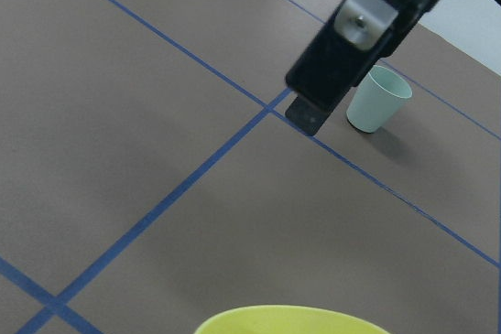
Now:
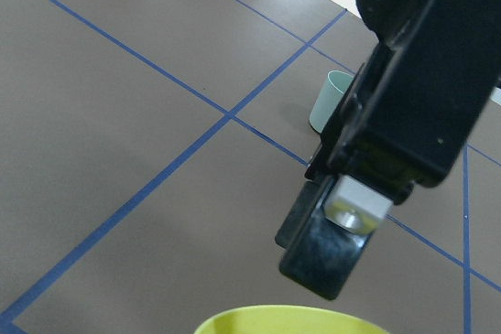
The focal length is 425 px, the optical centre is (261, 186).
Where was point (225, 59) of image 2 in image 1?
[264, 52]
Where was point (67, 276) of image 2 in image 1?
[116, 263]
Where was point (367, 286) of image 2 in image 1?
[402, 284]
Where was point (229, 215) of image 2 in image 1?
[267, 208]
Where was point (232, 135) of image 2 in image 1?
[270, 129]
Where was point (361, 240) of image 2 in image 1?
moved
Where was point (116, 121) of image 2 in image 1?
[160, 112]
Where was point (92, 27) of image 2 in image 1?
[135, 19]
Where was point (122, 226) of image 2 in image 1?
[166, 216]
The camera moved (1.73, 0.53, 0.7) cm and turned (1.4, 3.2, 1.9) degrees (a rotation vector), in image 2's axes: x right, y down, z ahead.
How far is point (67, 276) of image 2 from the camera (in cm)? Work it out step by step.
In image 1: (116, 263)
Lens distortion: small
With the camera's turn undone = (116, 263) rotated by (-1.4, -3.2, -1.9) degrees = (91, 281)
Shift in x = 91 - 67 = 24 px
Pixels from centre = 91 - 261 = -170 px
Depth = (focal length · move right - pixels from centre · move ahead) / shift = (425 · 1.73 - (-170) · 0.7) / 24 = (735.25 - (-119)) / 24 = 854.25 / 24 = 35.6 cm
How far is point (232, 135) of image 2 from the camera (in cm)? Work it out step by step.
In image 1: (270, 129)
Lens distortion: small
With the camera's turn undone = (270, 129) rotated by (-1.4, -3.2, -1.9) degrees = (245, 140)
Shift in x = 245 - 232 = 13 px
Pixels from centre = 245 - 261 = -16 px
Depth = (focal length · move right - pixels from centre · move ahead) / shift = (425 · 1.73 - (-16) · 0.7) / 13 = (735.25 - (-11.2)) / 13 = 746.45 / 13 = 57.4 cm
